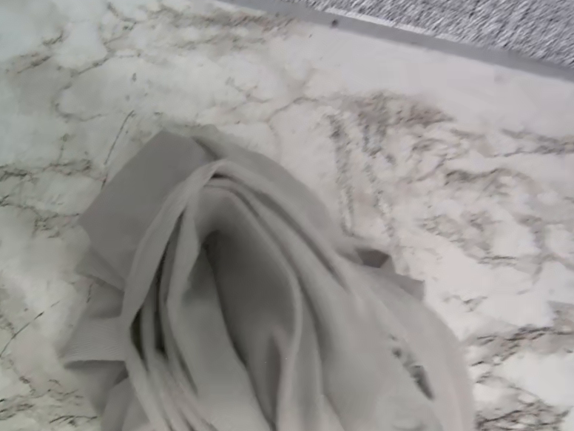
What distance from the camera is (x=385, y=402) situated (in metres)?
0.216

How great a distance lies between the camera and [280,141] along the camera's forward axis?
1.237 ft

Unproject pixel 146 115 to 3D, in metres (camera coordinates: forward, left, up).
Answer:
(0.362, 0.100, 0.064)

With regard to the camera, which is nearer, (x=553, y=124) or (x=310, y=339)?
(x=310, y=339)

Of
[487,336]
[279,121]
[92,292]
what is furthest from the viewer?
[279,121]

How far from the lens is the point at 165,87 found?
1.229ft

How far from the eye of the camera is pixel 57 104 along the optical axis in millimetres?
351

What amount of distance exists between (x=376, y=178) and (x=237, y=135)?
0.108 m

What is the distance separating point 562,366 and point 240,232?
10.80 inches

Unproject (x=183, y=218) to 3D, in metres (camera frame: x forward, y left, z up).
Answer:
(0.204, 0.042, -0.002)

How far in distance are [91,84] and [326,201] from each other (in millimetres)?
185

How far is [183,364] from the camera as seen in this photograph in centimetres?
20.7

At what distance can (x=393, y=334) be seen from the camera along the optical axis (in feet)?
0.742

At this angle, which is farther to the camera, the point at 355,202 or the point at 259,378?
the point at 355,202

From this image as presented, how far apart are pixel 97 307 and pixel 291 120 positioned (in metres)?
0.191

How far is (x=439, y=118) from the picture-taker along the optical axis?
41.8cm

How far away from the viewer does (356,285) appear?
221 millimetres

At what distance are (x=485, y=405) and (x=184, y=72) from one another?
1.011 feet

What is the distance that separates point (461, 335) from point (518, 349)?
4.4 cm

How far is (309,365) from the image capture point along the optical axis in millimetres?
205

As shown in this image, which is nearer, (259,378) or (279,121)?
(259,378)

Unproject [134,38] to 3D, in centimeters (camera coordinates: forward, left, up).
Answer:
(38.7, 11.4, 12.2)

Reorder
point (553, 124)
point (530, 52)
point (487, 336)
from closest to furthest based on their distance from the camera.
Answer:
point (487, 336), point (553, 124), point (530, 52)
